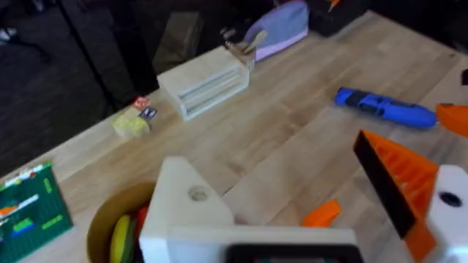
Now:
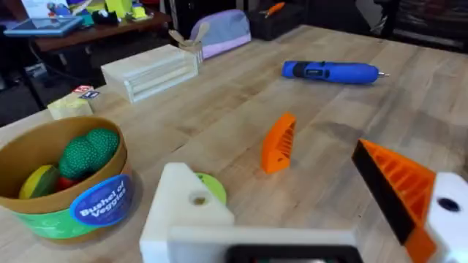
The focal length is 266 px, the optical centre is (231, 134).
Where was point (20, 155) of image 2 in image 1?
[107, 212]
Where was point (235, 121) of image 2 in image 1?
[281, 163]
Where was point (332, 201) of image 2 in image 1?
out of view
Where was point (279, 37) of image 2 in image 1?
[339, 32]
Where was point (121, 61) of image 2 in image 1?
[174, 69]
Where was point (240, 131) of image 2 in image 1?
[285, 176]
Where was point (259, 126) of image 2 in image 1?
[304, 172]
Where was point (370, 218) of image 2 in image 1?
out of view
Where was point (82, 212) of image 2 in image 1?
out of view
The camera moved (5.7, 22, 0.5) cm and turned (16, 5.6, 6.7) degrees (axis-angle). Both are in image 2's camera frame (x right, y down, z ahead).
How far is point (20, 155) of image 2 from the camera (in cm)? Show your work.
Same point in image 1: (107, 212)
Lens distortion: small
With the camera's turn undone = (107, 212) rotated by (-16, -5.6, -6.7) degrees = (69, 330)
Parallax in y = 330 - 155 = 175 px
Pixels from centre = 330 - 134 = 196 px
Depth = (focal length * move down - pixels from centre * move ahead) / parallax = (266 * 22 - 196 * 0.5) / 175 = (5852 - 98) / 175 = 5754 / 175 = 32.9 cm
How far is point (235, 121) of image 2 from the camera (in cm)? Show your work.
Same point in image 1: (281, 163)
Lens distortion: small
With the camera's turn undone = (281, 163) rotated by (-16, -5.6, -6.7) degrees = (265, 236)
Parallax in y = 236 - 121 = 115 px
Pixels from centre = 236 - 134 = 102 px
Depth = (focal length * move down - pixels from centre * move ahead) / parallax = (266 * 22 - 102 * 0.5) / 115 = (5852 - 51) / 115 = 5801 / 115 = 50.4 cm
